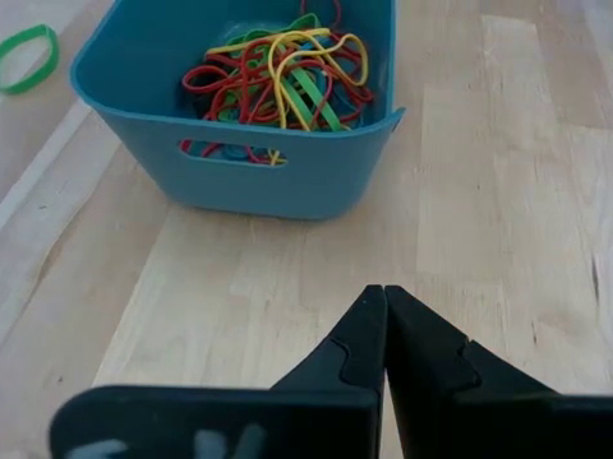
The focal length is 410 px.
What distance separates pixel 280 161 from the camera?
0.771 ft

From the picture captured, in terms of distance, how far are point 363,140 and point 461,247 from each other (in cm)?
9.6

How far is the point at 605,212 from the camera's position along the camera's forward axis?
238 mm

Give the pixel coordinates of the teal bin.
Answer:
[257,162]

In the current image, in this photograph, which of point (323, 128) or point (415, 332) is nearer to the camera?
point (415, 332)

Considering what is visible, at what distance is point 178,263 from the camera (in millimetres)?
222

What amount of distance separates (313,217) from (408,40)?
0.655 ft

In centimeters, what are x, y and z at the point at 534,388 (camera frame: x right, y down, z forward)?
(3.2, 2.3, 5.6)

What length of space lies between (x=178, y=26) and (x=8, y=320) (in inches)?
7.52

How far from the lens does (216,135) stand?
170 mm

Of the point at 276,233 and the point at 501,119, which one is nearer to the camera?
the point at 276,233

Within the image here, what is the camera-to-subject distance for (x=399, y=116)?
6.79 inches

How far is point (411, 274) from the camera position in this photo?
0.216m

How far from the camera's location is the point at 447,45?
1.081 feet

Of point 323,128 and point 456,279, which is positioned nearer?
point 456,279

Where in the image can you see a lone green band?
(23, 58)

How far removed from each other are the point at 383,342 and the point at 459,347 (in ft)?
0.043

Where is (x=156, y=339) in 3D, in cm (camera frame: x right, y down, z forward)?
(-7.0, 5.2, 19.9)

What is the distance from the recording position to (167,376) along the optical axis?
0.190 m
